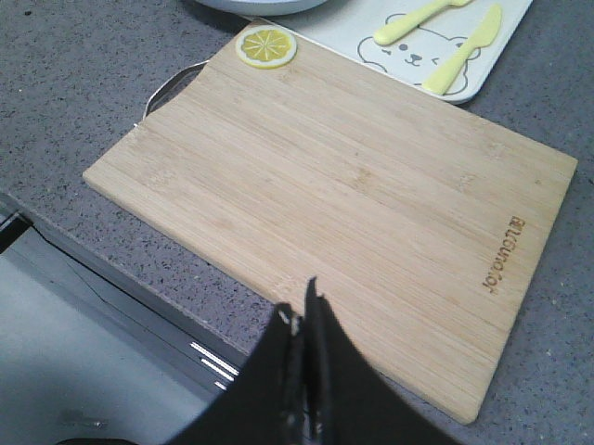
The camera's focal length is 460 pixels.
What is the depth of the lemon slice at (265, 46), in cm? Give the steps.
Real size ≈ 5.8 cm
Edge pixels: (236, 46), (296, 46)
Size in pixels = 296 − 236 = 60 px
Distance from the camera = focal length × real size / size in pixels = 460 × 5.8 / 60 = 44.5 cm
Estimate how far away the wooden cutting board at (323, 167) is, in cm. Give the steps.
Real size ≈ 32.1 cm
Edge pixels: (191, 84), (524, 294)
Size in pixels = √((524 − 191)² + (294 − 84)²) = 394 px
Distance from the camera = focal length × real size / size in pixels = 460 × 32.1 / 394 = 37.5 cm
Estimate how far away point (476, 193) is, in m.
0.364
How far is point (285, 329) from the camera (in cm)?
9.6
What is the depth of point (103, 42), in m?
0.466
